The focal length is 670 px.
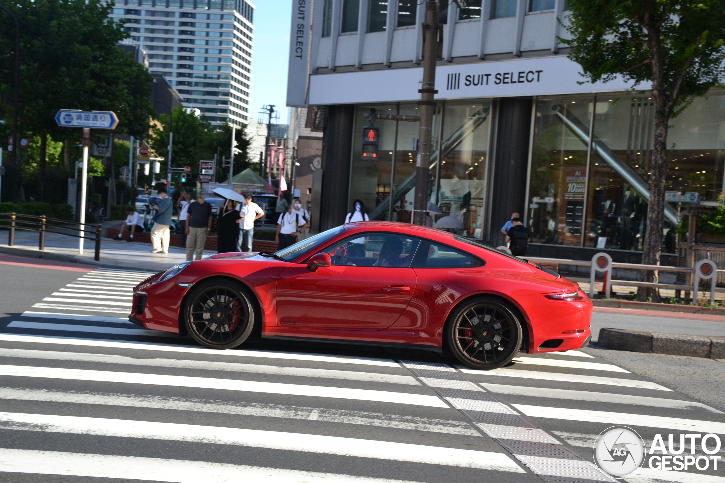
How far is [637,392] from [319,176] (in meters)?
22.2

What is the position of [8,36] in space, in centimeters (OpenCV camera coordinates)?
(-1721, -997, 3250)

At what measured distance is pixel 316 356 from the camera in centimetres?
703

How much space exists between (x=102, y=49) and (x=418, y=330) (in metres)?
33.3

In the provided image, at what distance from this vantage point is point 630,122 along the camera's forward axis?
20.7m

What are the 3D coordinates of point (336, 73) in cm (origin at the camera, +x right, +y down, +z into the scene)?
(-103, -663, 2638)

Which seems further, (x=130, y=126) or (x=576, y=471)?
(x=130, y=126)

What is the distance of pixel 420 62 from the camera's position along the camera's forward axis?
77.2 feet

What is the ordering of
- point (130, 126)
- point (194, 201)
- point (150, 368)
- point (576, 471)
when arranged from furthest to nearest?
point (130, 126)
point (194, 201)
point (150, 368)
point (576, 471)

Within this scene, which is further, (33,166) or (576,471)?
(33,166)

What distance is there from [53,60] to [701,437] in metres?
34.6

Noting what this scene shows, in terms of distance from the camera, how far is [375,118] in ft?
49.5

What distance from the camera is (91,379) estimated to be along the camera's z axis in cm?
569

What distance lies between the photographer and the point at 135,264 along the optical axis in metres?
16.8

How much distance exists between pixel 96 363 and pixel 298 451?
9.42 feet

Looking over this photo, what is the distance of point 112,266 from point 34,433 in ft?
42.3

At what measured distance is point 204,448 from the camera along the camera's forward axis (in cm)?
420

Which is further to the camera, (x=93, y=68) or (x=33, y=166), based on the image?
(x=33, y=166)

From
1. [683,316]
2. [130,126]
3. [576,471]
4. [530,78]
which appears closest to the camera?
[576,471]

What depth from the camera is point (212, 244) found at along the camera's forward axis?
888 inches

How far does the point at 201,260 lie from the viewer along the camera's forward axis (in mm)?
7168

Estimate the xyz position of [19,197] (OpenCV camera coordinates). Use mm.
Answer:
(-16369, -2125, 31984)

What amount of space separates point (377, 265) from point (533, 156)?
16554 millimetres
